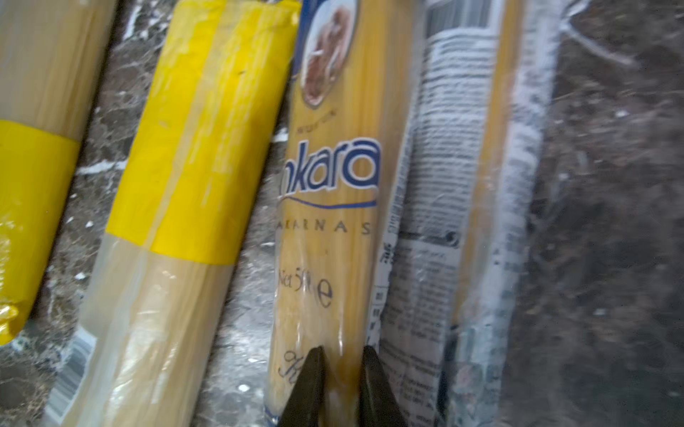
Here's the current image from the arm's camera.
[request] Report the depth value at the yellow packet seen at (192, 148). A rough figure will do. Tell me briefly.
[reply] I'd estimate 0.13 m.
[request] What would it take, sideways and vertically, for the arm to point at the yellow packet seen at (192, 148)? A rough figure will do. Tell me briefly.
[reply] Move the gripper 0.08 m left and 0.06 m up.
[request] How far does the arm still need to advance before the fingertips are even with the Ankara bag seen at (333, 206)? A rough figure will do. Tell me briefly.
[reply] 0.02 m along the approach axis.
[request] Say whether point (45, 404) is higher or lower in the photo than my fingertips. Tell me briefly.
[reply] In the photo, point (45, 404) appears lower than the fingertips.
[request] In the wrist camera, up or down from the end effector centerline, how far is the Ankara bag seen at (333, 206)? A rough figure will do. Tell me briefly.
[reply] I'd say 0.05 m up.
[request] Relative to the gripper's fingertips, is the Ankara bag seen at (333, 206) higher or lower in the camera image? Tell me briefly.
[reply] The Ankara bag seen at (333, 206) is higher in the camera image.
